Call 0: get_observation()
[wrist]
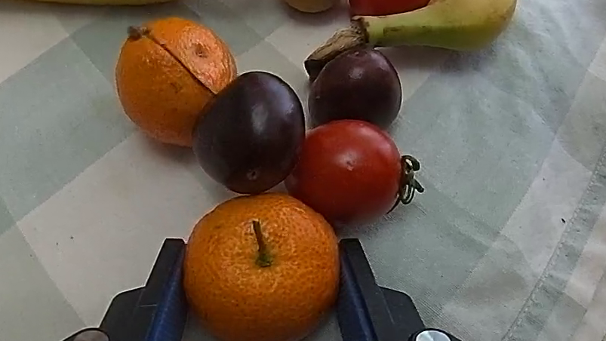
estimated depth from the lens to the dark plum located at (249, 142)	0.106 metres
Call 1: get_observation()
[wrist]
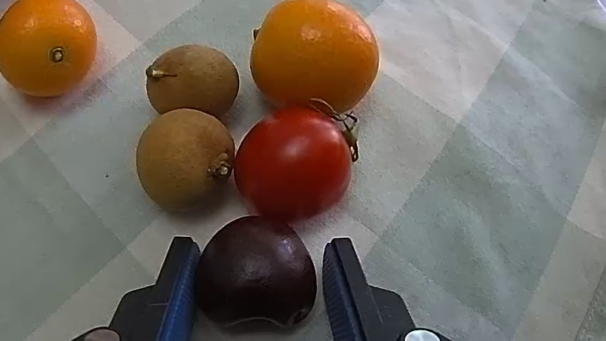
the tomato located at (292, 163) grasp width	0.033 metres
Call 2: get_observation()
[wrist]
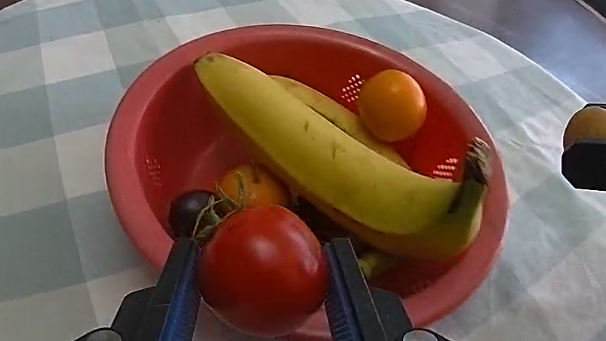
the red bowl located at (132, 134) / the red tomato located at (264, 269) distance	0.142 metres
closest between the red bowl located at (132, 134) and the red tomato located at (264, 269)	The red tomato
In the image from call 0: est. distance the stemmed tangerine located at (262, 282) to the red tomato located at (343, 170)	0.036 metres
